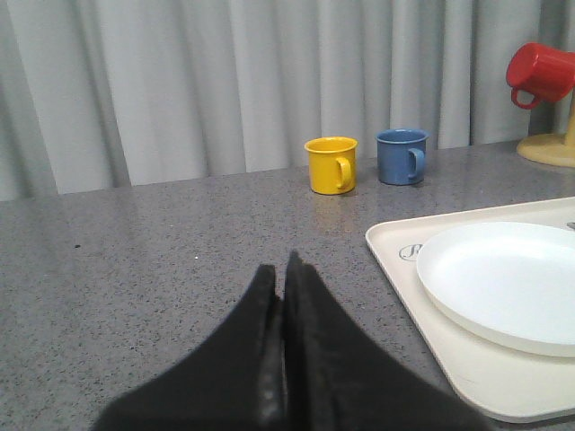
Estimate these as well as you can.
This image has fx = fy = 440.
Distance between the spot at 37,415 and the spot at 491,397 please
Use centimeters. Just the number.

31.2

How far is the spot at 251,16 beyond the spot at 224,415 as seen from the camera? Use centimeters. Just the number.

62.3

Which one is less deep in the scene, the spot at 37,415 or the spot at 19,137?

spot at 37,415

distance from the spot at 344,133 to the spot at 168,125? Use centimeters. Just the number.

29.7

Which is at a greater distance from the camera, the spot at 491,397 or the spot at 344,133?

spot at 344,133

